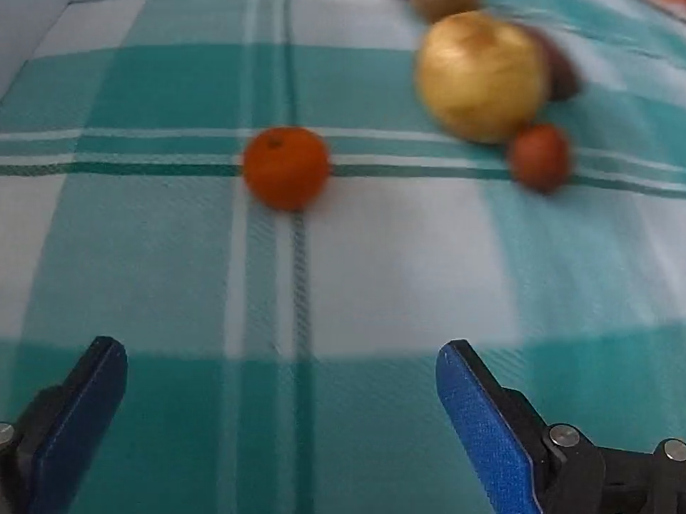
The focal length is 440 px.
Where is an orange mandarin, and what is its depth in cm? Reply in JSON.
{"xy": [286, 167], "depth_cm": 15.4}
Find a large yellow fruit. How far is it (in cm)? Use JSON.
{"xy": [482, 77], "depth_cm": 16.1}
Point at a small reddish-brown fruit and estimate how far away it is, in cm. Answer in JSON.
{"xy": [540, 157], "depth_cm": 16.2}
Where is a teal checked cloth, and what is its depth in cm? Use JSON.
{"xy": [156, 252], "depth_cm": 15.7}
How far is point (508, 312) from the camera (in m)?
0.144
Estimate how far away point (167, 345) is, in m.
0.136
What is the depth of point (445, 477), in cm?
11.1
